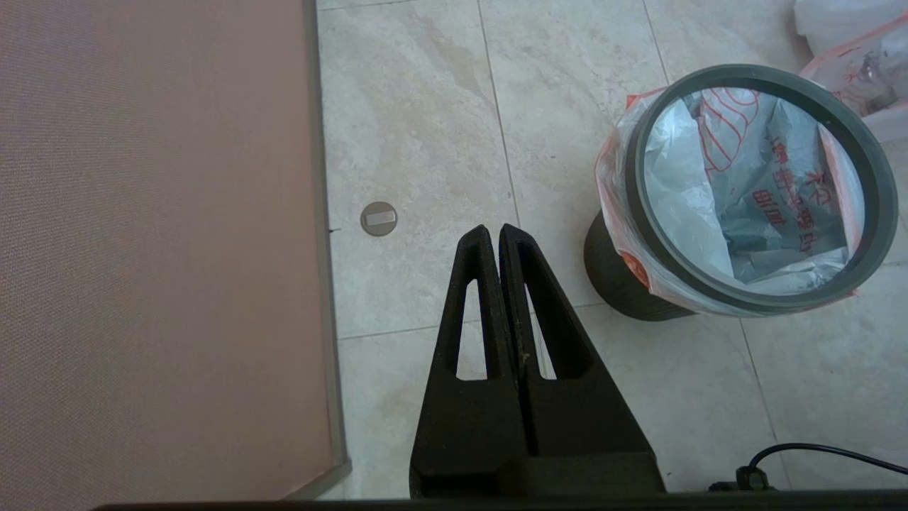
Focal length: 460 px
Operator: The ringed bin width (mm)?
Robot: 279 millimetres.
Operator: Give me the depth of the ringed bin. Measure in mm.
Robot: 541 millimetres.
